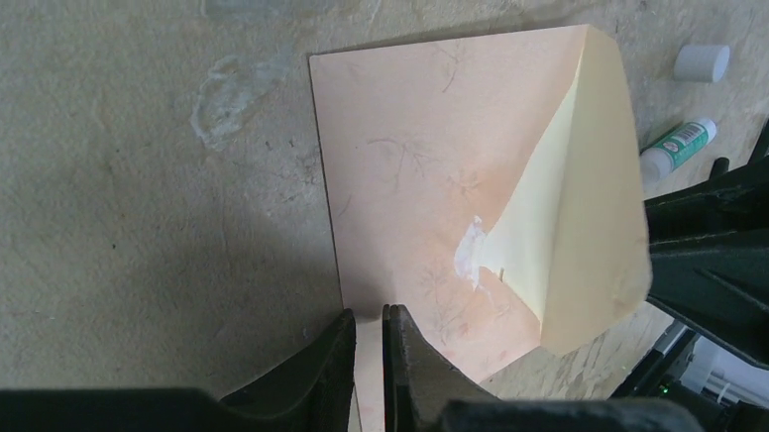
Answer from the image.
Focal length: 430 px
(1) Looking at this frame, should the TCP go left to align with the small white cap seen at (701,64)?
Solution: No.
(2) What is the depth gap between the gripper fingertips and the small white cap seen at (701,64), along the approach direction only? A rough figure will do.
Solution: 0.15 m.
